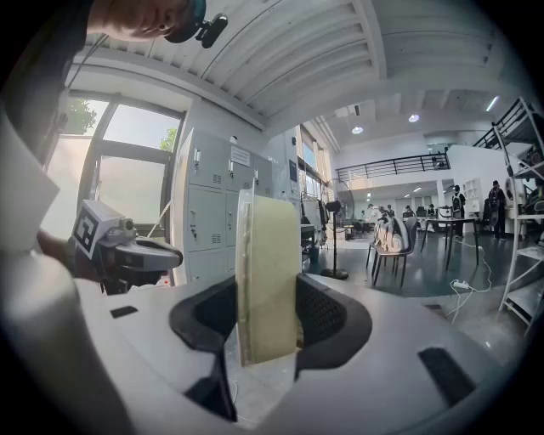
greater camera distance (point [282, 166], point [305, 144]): Point [305, 144].
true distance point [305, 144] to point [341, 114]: 6.9 ft.
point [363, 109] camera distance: 11.8 ft.
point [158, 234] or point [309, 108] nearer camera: Point [158, 234].
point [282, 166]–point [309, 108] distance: 3.6 ft.
